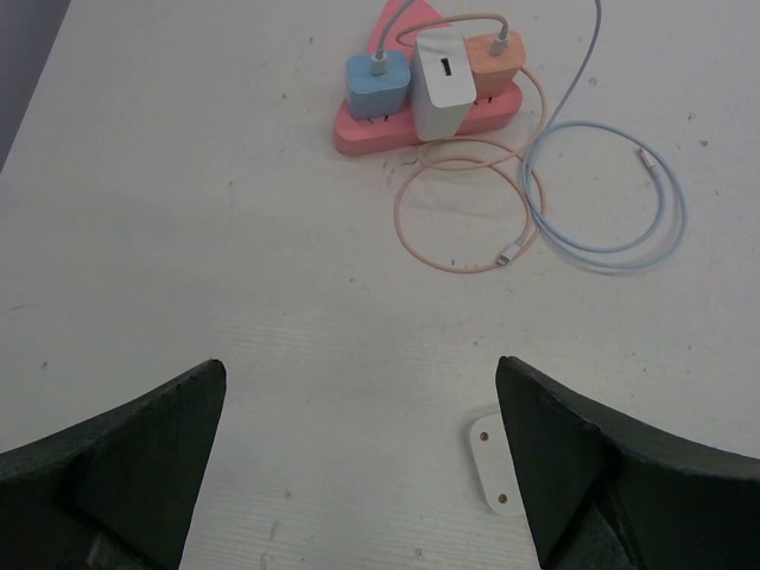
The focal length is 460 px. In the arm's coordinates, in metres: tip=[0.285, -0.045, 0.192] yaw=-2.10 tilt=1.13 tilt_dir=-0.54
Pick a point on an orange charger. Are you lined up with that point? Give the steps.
Orange charger: pixel (494, 71)
Going straight down, the gripper lands at: (365, 398)
Offset right in the image ≈ 0.087 m
Offset up in the image ≈ 0.216 m
Image right, in the arm's axes = (cos(yaw), sin(yaw)) = (cos(-2.10), sin(-2.10)) = (-0.505, -0.863)
Image up, in the arm's axes = (-sin(yaw), cos(yaw)) = (0.863, -0.505)
Move = offset right · image right + offset up · image up = 0.087 · (-0.505, -0.863) + 0.216 · (0.863, -0.505) = (0.142, -0.184) m
New position = tip + move = (0.285, -0.045) + (0.142, -0.184) = (0.427, -0.229) m
Distance to move = √(0.142² + (-0.184)²) = 0.232 m
Lined up (within 0.02 m)? 0.232 ≥ 0.02, so no
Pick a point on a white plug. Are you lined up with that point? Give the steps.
White plug: pixel (444, 95)
Going straight down, the gripper lands at: (365, 398)
Offset right in the image ≈ 0.049 m
Offset up in the image ≈ 0.184 m
Image right, in the arm's axes = (cos(yaw), sin(yaw)) = (cos(-2.10), sin(-2.10)) = (-0.505, -0.863)
Image up, in the arm's axes = (-sin(yaw), cos(yaw)) = (0.863, -0.505)
Move = offset right · image right + offset up · image up = 0.049 · (-0.505, -0.863) + 0.184 · (0.863, -0.505) = (0.134, -0.135) m
New position = tip + move = (0.285, -0.045) + (0.134, -0.135) = (0.419, -0.180) m
Distance to move = √(0.134² + (-0.135)²) = 0.190 m
Lined up (within 0.02 m)? 0.190 ≥ 0.02, so no
